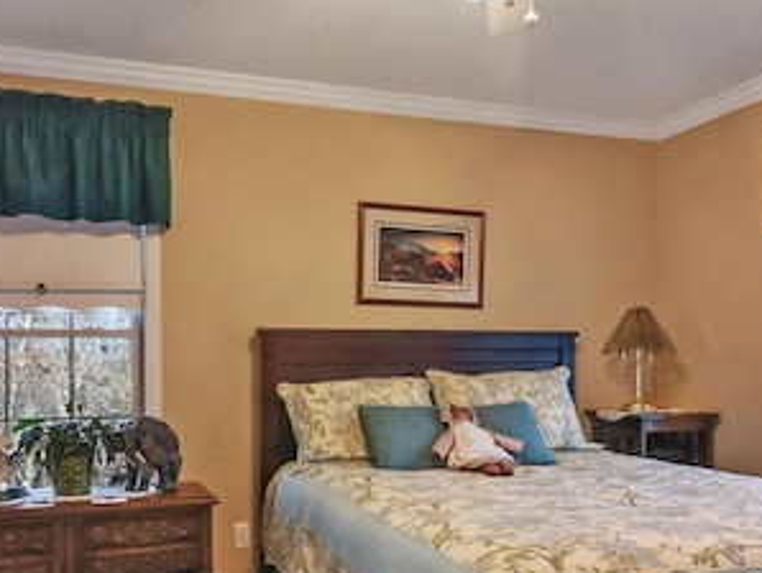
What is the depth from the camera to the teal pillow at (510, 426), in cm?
317.8
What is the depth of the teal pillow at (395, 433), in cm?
304.2
